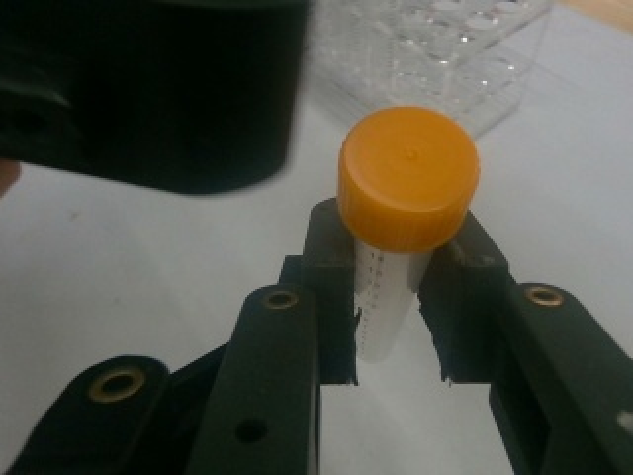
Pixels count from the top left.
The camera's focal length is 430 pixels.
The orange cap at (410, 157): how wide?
23 mm
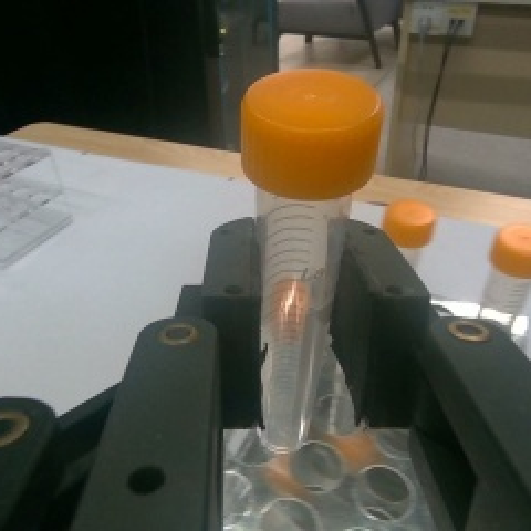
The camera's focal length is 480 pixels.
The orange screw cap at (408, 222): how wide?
20 mm
